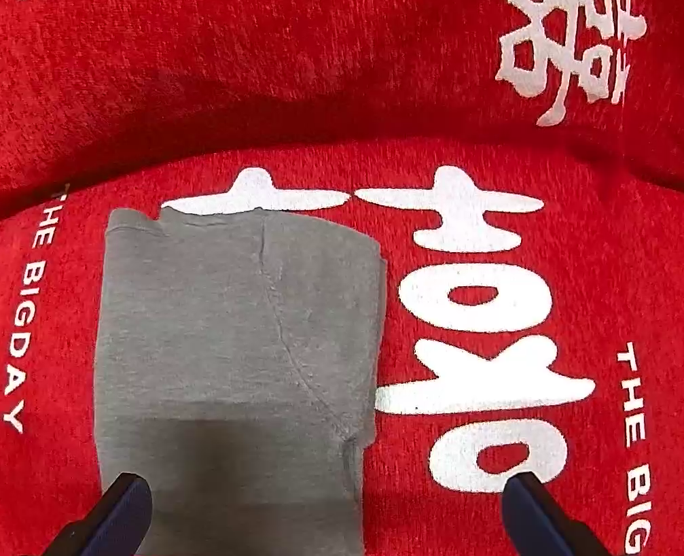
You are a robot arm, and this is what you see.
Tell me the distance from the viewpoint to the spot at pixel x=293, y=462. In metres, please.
The spot at pixel x=293, y=462 lies at roughly 0.265m from the camera.
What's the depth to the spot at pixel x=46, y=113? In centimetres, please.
The spot at pixel x=46, y=113 sits 31.8cm from the camera.
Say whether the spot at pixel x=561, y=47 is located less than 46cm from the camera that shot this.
Yes
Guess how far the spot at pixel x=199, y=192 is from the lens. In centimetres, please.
The spot at pixel x=199, y=192 is at a depth of 41.5cm.
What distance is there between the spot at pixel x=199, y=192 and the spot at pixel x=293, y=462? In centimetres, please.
The 3D distance between the spot at pixel x=199, y=192 and the spot at pixel x=293, y=462 comes to 28.9cm.
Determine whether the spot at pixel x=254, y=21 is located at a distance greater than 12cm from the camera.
Yes
